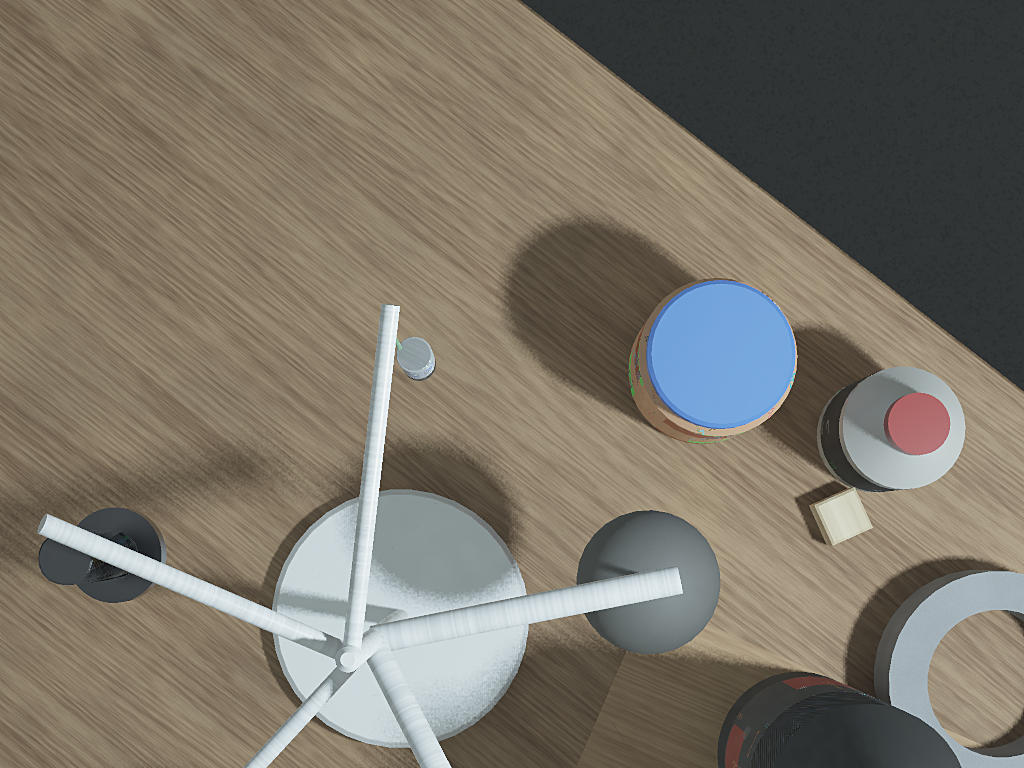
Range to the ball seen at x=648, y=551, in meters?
Approximately 1.02 m.
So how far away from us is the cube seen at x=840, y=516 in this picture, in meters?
It's roughly 1.20 m from the lens.
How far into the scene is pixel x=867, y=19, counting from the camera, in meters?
Depth: 1.92 m.
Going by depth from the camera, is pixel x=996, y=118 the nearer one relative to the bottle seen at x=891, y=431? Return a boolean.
false
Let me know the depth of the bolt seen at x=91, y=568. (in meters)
It's roughly 0.80 m from the lens.
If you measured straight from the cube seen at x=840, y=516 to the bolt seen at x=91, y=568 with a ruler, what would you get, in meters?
roughly 0.51 m
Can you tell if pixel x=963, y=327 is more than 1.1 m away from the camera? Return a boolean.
true
